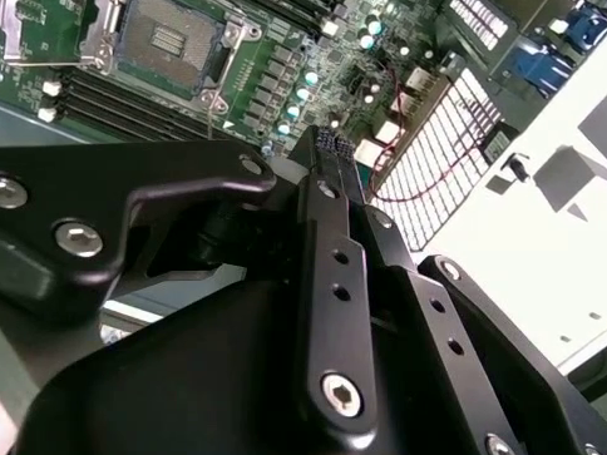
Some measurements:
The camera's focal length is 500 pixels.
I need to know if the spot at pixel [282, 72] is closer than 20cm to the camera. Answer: no
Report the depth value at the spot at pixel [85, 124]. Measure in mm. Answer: about 351mm
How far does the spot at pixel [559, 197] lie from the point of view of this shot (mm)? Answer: about 374mm
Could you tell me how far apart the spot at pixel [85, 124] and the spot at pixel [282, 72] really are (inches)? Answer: about 5.8in
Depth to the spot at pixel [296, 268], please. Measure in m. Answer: about 0.095m
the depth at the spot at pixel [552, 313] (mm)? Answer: about 503mm
